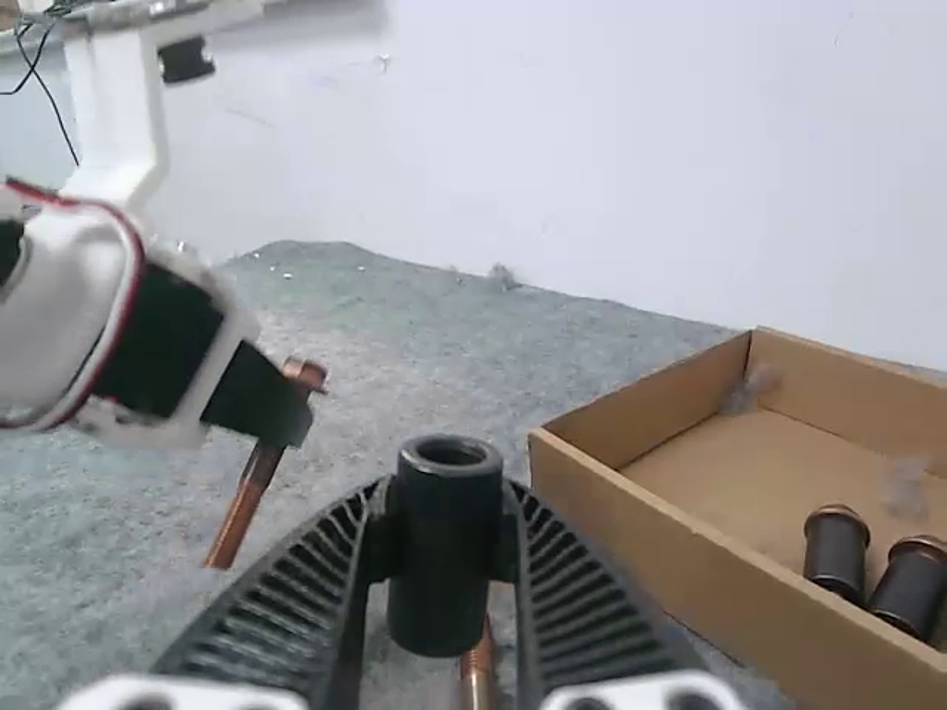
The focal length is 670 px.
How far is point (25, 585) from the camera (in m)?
0.245
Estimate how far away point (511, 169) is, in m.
0.526
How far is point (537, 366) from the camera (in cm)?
40.8
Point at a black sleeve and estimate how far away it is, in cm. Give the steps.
Pixel: (446, 552)
Edges: (445, 658), (455, 434)
Span in pixels = sqrt((455 - 445)^2 + (658 - 434)^2) = 224 px
Actual span ≈ 4.1 cm
Distance = focal length * actual span / span in pixels = 670 * 4.1 / 224 = 12.3 cm
